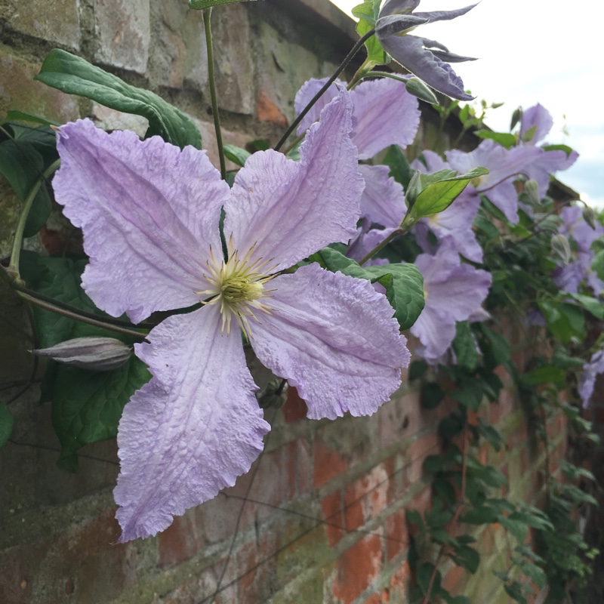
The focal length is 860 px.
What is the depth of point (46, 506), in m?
0.282
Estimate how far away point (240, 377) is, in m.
0.255
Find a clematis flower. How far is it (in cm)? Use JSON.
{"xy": [235, 291], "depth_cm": 26.5}
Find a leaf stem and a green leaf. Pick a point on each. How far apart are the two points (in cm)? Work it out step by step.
Leaf stem: pixel (212, 90), depth ~ 28.0 cm
Green leaf: pixel (73, 384), depth ~ 26.3 cm
Difference across the image ~ 10.3 cm
Depth difference = 28.0 - 26.3 = 1.7 cm
Straight-line distance = sqrt(difference across the image**2 + depth difference**2) = sqrt(10.3**2 + 1.7**2) = 10.4 cm
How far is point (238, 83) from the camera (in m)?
0.371
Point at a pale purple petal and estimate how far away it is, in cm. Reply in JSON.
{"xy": [186, 422], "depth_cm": 23.9}
